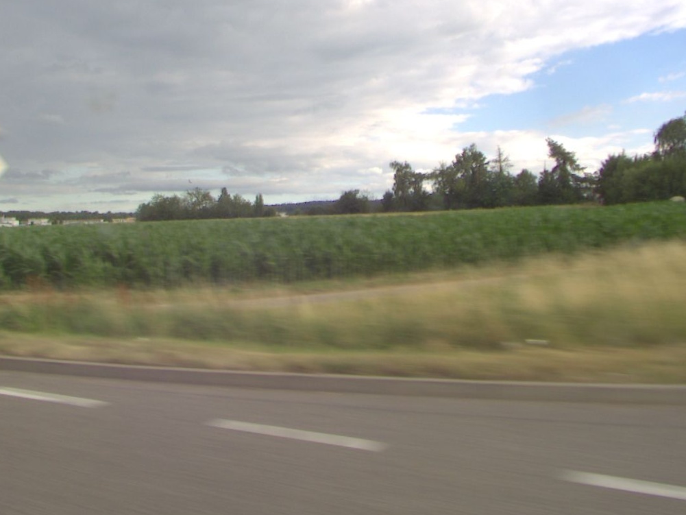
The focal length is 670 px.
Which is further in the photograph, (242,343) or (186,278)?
(186,278)

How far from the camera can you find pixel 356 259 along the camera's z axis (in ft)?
78.5

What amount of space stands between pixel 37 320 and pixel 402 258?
1463 centimetres

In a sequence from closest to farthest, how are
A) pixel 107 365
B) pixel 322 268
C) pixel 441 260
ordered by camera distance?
pixel 107 365 < pixel 322 268 < pixel 441 260

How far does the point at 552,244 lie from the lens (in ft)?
93.4

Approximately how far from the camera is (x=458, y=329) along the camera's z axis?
991 cm

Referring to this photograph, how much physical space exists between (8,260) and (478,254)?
56.3ft

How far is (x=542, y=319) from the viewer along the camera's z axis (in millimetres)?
9922

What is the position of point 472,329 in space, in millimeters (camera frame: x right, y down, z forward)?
(1800, 980, 9860)

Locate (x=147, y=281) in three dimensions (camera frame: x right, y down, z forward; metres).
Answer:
(-6.53, 0.77, 21.82)

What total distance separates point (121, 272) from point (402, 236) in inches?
412

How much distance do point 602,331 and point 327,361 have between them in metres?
4.12

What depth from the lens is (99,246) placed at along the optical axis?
2229cm

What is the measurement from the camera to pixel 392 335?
433 inches

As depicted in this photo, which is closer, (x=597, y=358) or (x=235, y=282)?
(x=597, y=358)

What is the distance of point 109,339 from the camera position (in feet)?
33.3

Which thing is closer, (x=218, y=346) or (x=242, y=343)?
(x=218, y=346)

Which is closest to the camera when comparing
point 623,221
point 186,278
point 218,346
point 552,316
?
point 218,346

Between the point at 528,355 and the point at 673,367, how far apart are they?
152cm

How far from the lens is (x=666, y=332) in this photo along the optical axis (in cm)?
934

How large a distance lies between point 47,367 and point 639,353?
23.2ft

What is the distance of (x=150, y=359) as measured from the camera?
25.5 ft

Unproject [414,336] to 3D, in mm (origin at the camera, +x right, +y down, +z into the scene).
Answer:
(1104, 1207, 11016)
